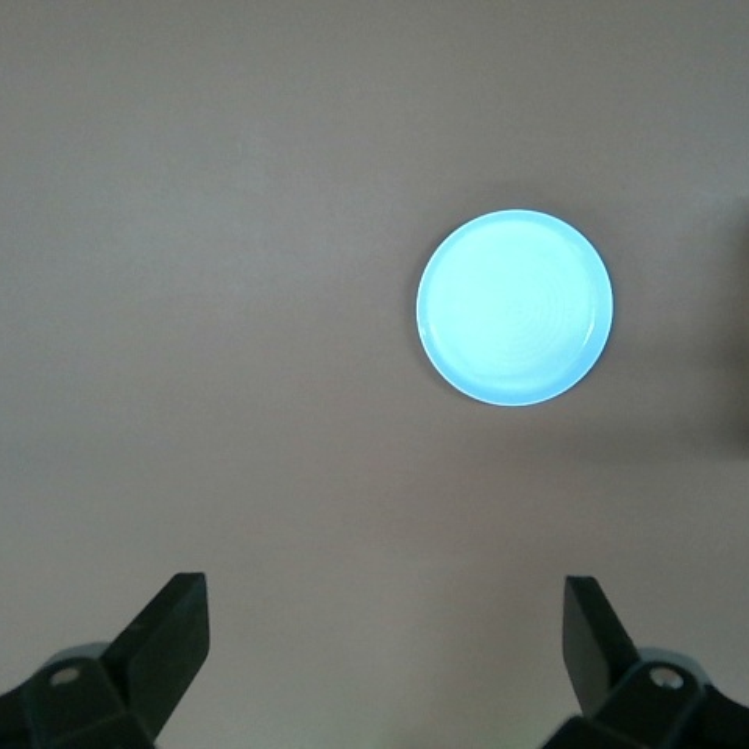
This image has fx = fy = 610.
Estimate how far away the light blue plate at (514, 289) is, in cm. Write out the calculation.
Physical size ≈ 18.5 cm
Edges: (514, 209), (514, 404)
Apparent size = 404 − 209 = 195 px
Depth = focal length × physical size ÷ apparent size = 610 × 18.5 ÷ 195 = 57.9 cm
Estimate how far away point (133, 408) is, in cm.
62.4
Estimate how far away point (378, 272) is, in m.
0.590
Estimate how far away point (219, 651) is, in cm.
66.6
